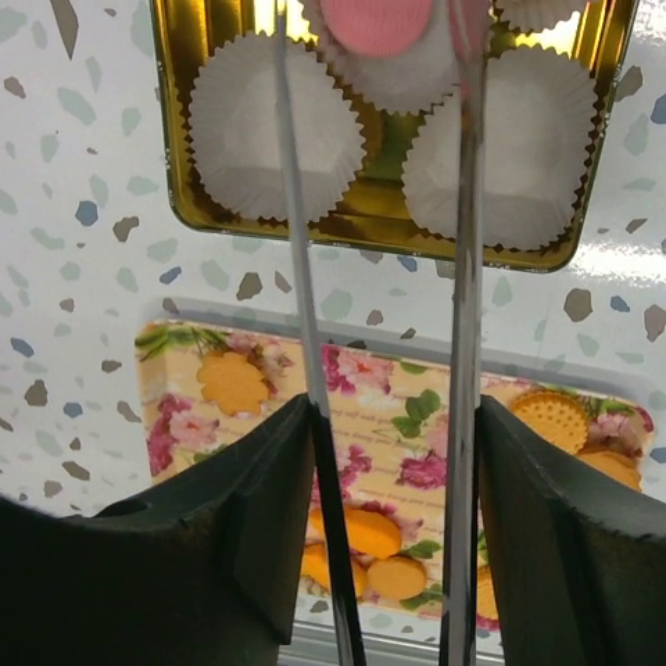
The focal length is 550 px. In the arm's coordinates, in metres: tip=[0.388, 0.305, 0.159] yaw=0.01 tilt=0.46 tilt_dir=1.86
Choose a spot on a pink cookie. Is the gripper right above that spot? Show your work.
Pink cookie: at (375, 22)
Where the gripper would land: (436, 256)
Error right in the image ≈ -0.024 m
Error up in the image ≈ 0.102 m
Image right, in the arm's axes = (cos(yaw), sin(yaw)) = (cos(0.01), sin(0.01)) = (1.000, 0.010)
Image up, in the arm's axes = (-sin(yaw), cos(yaw)) = (-0.010, 1.000)
Move = error right × image right + error up × image up = -0.024 × (1.000, 0.010) + 0.102 × (-0.010, 1.000) = (-0.025, 0.102) m
New position = tip + move = (0.388, 0.305) + (-0.025, 0.102) = (0.363, 0.407) m
Length of the move = √((-0.025)² + 0.102²) = 0.105 m
Lined up (within 0.02 m)? 0.105 ≥ 0.02, so no
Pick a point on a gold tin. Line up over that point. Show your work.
Gold tin: at (361, 233)
Where the gripper would land: (436, 256)
Error right in the image ≈ -0.029 m
Error up in the image ≈ 0.021 m
Image right, in the arm's axes = (cos(yaw), sin(yaw)) = (cos(0.01), sin(0.01)) = (1.000, 0.010)
Image up, in the arm's axes = (-sin(yaw), cos(yaw)) = (-0.010, 1.000)
Move = error right × image right + error up × image up = -0.029 × (1.000, 0.010) + 0.021 × (-0.010, 1.000) = (-0.029, 0.021) m
New position = tip + move = (0.388, 0.305) + (-0.029, 0.021) = (0.359, 0.326) m
Length of the move = √((-0.029)² + 0.021²) = 0.036 m
Lined up to begin with (within 0.02 m)? 0.036 ≥ 0.02, so no
